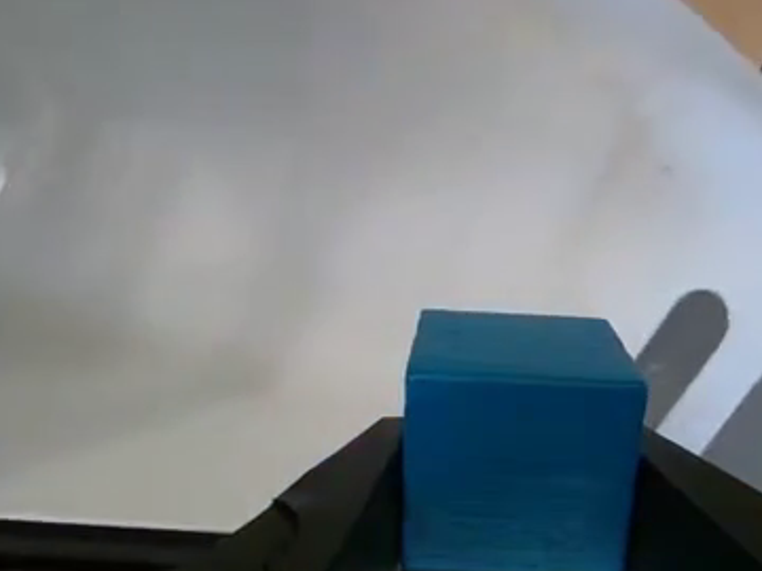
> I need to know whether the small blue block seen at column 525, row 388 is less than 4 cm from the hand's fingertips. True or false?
true
